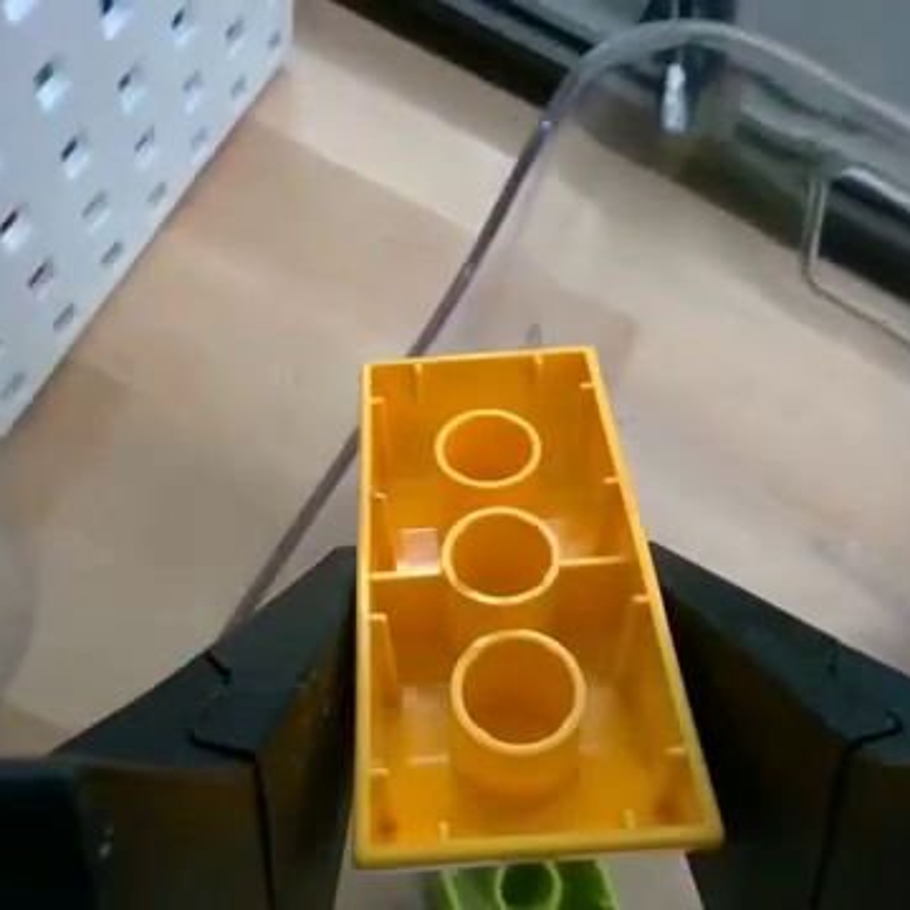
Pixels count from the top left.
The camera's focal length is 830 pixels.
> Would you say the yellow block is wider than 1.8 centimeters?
Yep.
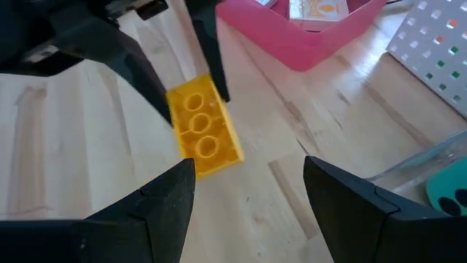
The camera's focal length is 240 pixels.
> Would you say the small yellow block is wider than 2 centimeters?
Yep.
